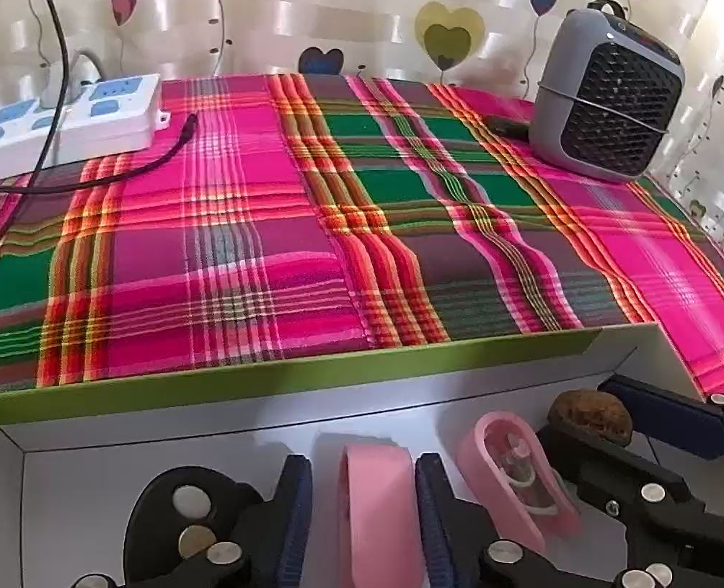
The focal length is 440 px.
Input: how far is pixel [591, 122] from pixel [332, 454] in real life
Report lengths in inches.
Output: 11.4
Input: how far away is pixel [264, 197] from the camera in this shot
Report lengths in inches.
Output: 8.6
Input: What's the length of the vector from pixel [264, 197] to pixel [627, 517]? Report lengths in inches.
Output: 8.0
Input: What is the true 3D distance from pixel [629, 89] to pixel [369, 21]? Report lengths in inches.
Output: 9.3
